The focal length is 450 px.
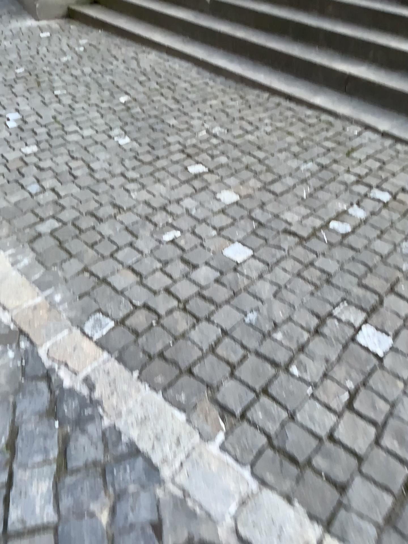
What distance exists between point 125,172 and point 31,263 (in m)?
0.85

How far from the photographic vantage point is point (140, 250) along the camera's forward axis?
6.63 feet

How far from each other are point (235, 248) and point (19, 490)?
124cm

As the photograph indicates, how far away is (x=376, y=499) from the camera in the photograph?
121cm

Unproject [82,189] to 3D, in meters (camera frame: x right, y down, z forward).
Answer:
(-0.65, -0.42, 2.44)

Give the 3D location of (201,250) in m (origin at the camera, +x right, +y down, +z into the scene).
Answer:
(-0.01, -0.07, 2.01)

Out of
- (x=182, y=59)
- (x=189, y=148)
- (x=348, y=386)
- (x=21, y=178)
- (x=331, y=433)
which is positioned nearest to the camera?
(x=331, y=433)

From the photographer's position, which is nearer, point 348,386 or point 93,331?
point 348,386

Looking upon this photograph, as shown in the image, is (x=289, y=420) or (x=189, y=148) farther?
(x=189, y=148)

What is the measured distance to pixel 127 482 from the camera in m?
1.24

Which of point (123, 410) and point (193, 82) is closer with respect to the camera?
point (123, 410)

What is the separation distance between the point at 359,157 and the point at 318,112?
68 centimetres

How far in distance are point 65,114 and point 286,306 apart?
7.65 feet

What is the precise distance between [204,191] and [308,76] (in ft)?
5.83

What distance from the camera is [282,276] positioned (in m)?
1.88

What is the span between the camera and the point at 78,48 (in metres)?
4.55

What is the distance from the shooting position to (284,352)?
61.8 inches

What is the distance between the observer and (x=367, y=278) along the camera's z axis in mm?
1875

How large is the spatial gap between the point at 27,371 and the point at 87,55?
3761mm

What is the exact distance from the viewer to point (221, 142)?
9.41 ft

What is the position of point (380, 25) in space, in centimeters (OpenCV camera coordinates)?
(138, -188, 352)

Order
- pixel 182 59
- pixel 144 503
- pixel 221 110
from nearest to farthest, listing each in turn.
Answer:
pixel 144 503 < pixel 221 110 < pixel 182 59

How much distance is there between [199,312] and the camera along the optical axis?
1725 mm
